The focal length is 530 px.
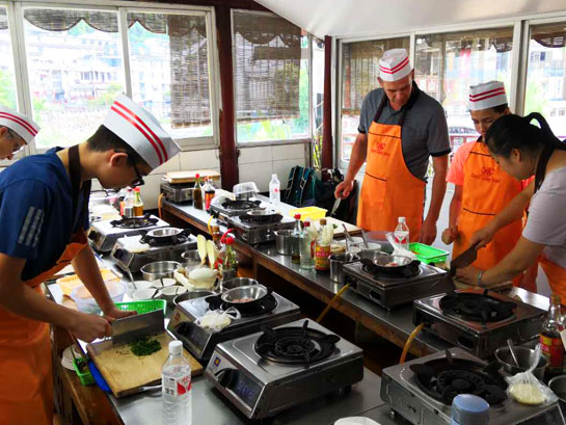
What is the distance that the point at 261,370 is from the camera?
1484 mm

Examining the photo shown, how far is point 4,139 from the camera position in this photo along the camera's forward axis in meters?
2.86

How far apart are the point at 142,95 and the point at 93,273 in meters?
3.51

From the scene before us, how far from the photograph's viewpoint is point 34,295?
161cm

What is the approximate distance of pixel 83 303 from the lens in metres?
2.26

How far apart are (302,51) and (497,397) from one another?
17.0 ft

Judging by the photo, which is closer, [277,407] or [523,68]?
[277,407]

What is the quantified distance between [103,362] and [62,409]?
99 centimetres

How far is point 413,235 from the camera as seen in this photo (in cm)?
342

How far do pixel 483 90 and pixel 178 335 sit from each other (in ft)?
6.47

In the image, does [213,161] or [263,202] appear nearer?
[263,202]

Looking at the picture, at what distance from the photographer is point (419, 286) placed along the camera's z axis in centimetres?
216

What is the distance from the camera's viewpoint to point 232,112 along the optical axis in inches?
218

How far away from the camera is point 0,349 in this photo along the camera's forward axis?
5.91 ft

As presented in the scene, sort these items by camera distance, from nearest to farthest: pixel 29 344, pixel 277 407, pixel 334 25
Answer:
pixel 277 407 → pixel 29 344 → pixel 334 25

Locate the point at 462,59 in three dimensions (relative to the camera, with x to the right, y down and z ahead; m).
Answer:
(1.56, -1.33, 4.61)

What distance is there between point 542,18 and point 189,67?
3.20 m

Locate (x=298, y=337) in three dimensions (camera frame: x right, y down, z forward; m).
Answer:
(0.05, 0.39, 1.69)

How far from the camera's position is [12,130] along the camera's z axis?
113 inches

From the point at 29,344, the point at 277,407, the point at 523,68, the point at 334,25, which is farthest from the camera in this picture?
the point at 334,25

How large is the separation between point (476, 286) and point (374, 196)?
4.46ft

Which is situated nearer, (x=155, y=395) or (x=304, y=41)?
(x=155, y=395)

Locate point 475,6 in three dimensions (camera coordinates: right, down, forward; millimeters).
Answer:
(1437, -1538, 3965)
